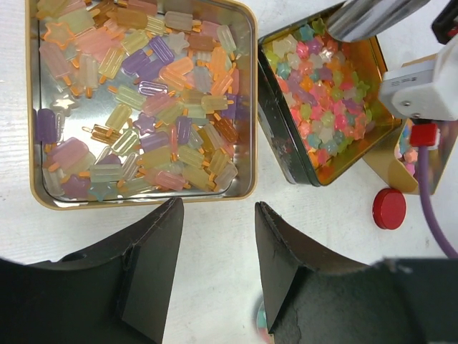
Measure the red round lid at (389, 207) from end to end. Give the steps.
Real size ≈ 6.1 cm
Edges: (389, 188), (389, 228)
Size in the image = 228 - 188 = 40 px
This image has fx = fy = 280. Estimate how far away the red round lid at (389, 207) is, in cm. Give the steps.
Distance = focal length · real size / size in the image = 280 · 6.1 / 40 = 42.7 cm
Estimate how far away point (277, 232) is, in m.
0.098
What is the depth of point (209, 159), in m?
0.286
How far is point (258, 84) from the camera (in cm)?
29.4
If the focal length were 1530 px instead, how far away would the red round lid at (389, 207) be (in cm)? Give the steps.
Distance = focal length · real size / size in the image = 1530 · 6.1 / 40 = 233.3 cm
